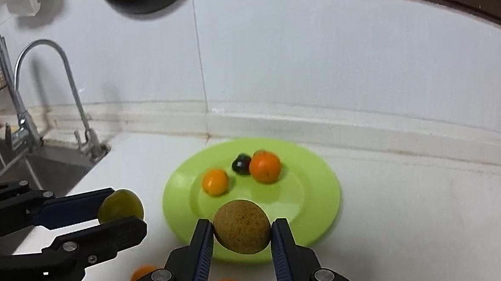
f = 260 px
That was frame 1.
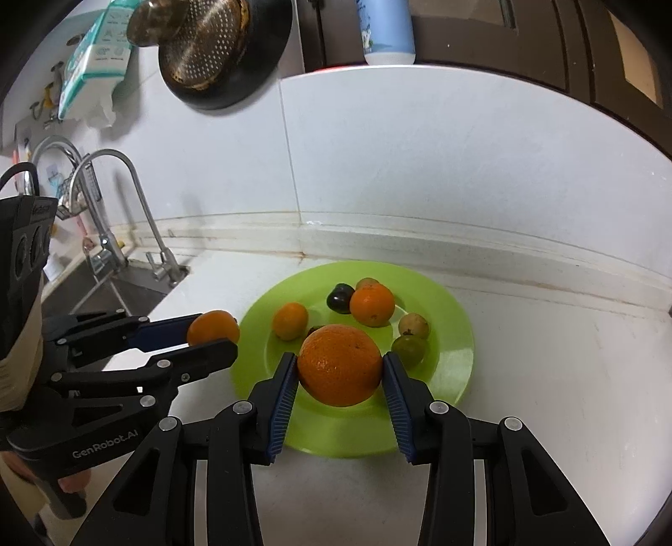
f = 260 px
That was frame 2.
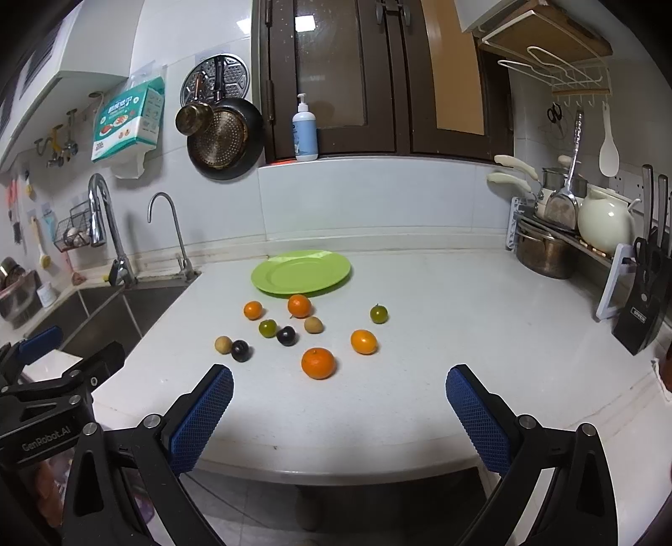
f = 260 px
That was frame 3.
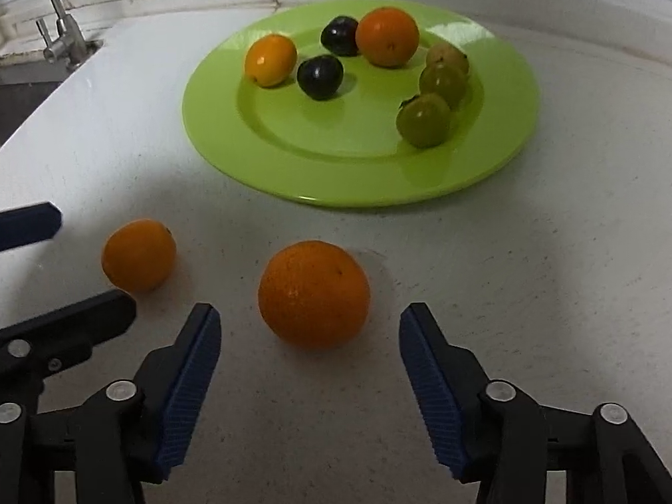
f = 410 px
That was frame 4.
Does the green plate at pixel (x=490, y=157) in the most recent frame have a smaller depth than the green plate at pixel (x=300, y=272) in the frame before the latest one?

yes

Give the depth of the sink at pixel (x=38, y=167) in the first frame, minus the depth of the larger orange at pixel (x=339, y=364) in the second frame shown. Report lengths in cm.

35.7

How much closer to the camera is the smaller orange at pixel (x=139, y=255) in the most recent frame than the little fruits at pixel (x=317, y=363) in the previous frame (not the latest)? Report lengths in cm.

13.5

